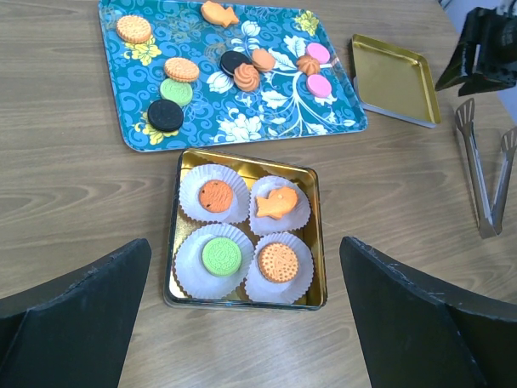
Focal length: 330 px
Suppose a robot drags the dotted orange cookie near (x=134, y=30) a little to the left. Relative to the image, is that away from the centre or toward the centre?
away from the centre
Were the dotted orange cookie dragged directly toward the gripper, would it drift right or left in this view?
right
